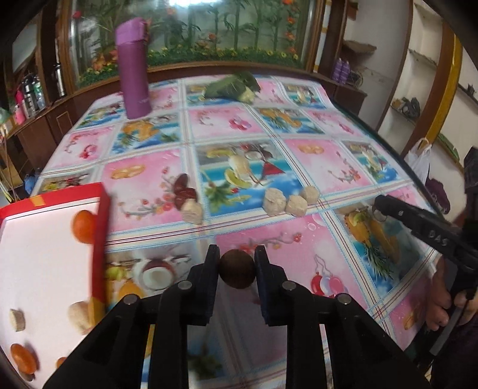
1. Is the round brown fruit at (236, 268)'s width bigger than 10 mm? Yes or no?
yes
2. Along the viewing direction, how far away is the round brown fruit at (236, 268)? A rough figure will do. Reply in plain English.
It's about 105 mm away.
3. What's the range from the camera to the brown nut at (181, 181)? A rough figure will do. Reply in plain English.
Roughly 200 mm from the viewpoint.
